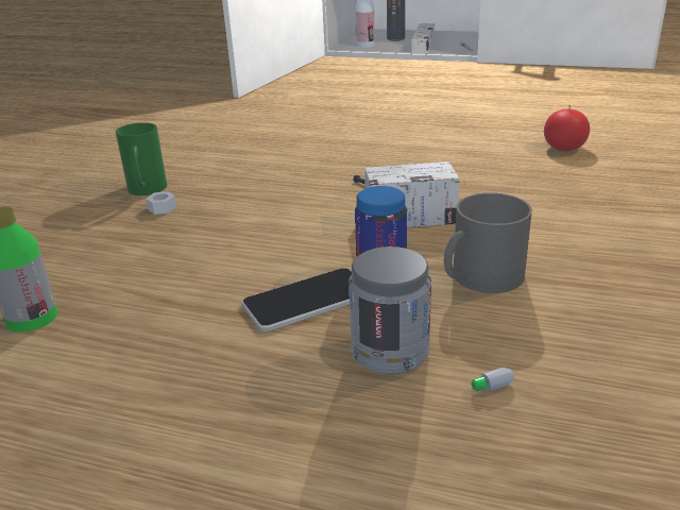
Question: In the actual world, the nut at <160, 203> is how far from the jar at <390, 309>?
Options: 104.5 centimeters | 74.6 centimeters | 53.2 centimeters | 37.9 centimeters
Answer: 53.2 centimeters

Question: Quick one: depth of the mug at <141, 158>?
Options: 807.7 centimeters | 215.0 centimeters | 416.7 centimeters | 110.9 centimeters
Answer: 110.9 centimeters

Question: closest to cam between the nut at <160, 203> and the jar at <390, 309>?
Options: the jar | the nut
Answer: the jar

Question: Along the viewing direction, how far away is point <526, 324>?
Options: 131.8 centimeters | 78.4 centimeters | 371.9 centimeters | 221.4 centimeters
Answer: 78.4 centimeters

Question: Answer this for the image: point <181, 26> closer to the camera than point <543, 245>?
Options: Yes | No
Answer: No

